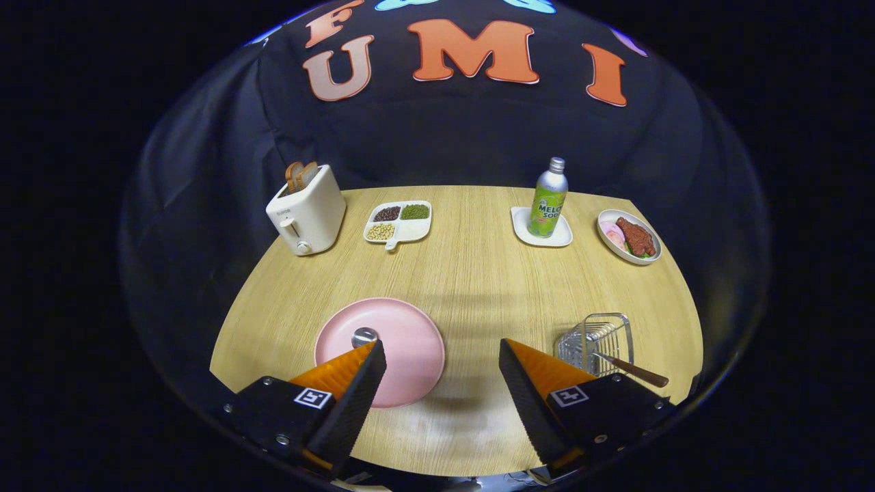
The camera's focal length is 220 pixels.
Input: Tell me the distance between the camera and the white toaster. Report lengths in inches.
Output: 15.9
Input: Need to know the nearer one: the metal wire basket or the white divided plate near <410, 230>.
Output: metal wire basket
